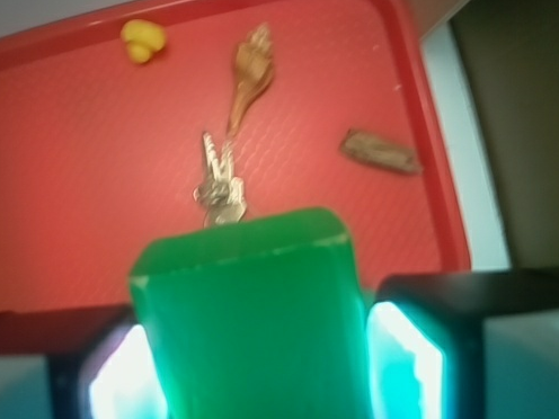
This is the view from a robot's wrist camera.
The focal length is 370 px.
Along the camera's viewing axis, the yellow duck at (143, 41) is 27.7 cm out.
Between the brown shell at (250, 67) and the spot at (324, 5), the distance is 9.1 cm.
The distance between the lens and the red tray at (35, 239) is 28.7 cm.
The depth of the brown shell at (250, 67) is 27.6 cm.
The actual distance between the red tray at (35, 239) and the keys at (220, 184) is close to 15.7 cm.
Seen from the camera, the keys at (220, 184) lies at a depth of 29.3 cm.
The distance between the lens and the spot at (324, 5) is 30.3 cm.
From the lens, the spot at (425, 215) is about 30.8 cm away.
